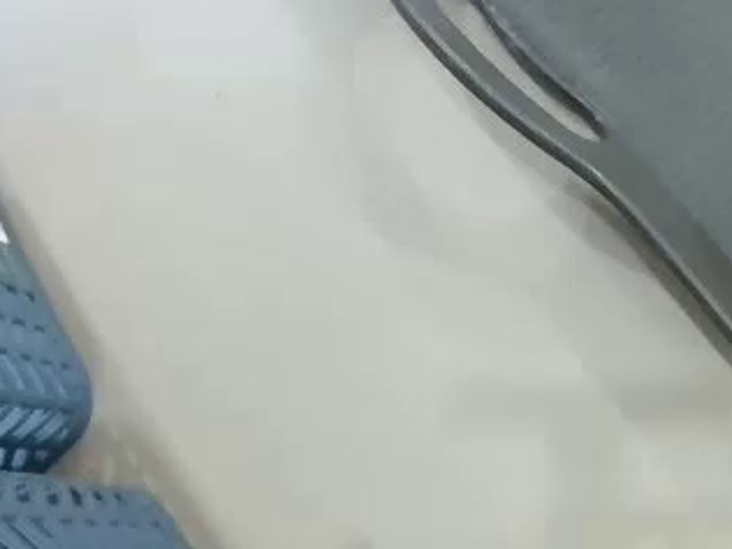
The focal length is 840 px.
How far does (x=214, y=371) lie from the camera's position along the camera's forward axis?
0.885ft

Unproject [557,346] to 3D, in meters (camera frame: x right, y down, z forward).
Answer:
(0.056, 0.020, 0.242)

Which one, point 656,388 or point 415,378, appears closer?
point 656,388

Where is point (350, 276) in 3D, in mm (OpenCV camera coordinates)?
(-5, 1, 264)

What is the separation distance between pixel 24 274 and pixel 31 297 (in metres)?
0.012

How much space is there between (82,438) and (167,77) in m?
0.134

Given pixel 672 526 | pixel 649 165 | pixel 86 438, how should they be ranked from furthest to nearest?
1. pixel 86 438
2. pixel 649 165
3. pixel 672 526

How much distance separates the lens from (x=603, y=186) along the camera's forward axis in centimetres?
21.9

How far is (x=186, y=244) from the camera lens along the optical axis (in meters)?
0.283

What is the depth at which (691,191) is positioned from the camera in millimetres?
237

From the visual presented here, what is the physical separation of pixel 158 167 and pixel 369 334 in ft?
0.329

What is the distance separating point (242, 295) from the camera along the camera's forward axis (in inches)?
10.75

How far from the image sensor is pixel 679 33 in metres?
0.248

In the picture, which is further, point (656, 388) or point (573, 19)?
point (573, 19)

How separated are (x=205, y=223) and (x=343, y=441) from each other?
0.089 meters

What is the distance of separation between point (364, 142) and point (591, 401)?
110 millimetres

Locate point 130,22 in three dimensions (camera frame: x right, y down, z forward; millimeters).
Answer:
(-91, -100, 312)

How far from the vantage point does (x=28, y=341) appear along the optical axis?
0.844 feet

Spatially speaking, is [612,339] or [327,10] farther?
[327,10]

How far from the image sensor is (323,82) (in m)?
0.282

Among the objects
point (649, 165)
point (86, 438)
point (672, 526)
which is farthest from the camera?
point (86, 438)

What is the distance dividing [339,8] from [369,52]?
2.2cm

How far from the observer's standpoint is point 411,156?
0.267 m
